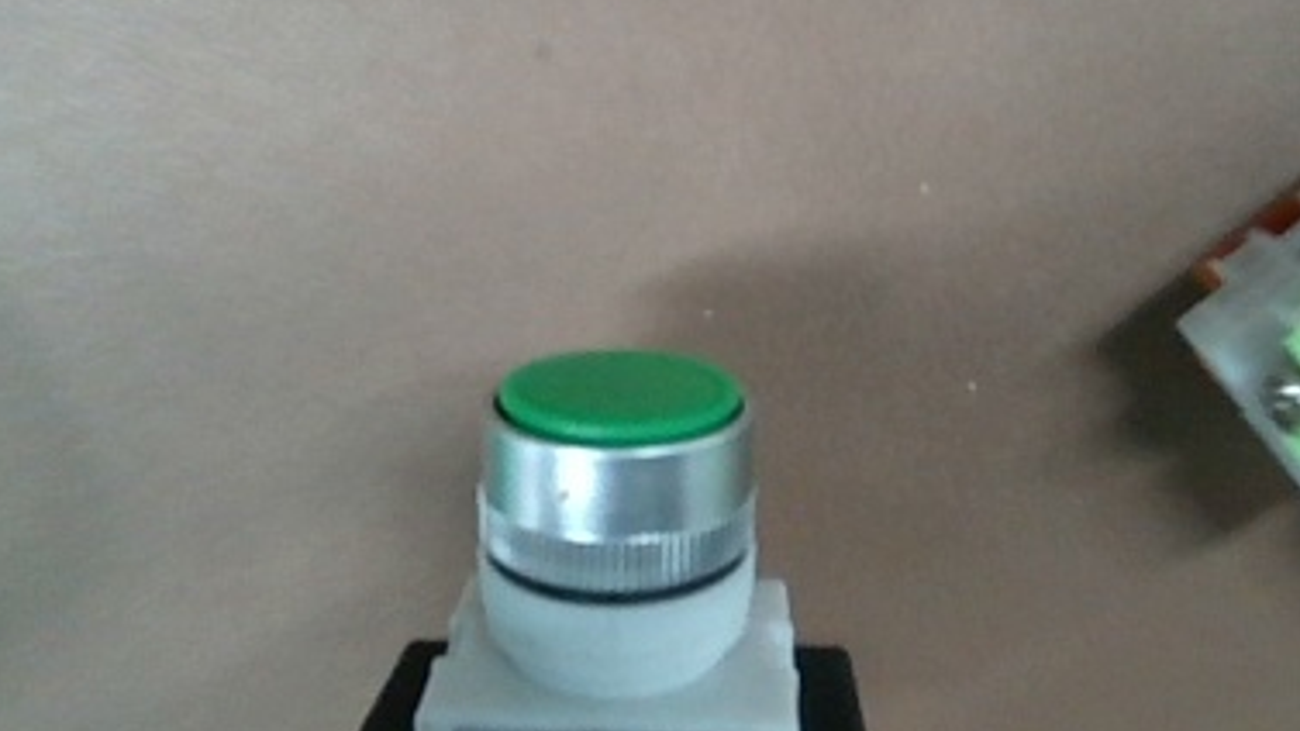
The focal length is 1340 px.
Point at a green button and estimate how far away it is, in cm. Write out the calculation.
Location: (615, 401)
Edges: (498, 399), (743, 399)
Apparent size = 743 - 498 = 245 px
Physical size: about 2.4 cm
Distance from the camera = focal length * physical size / apparent size = 1340 * 2.4 / 245 = 13.1 cm
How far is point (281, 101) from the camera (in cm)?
15.9
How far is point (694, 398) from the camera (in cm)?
13.4
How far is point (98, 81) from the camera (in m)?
0.159
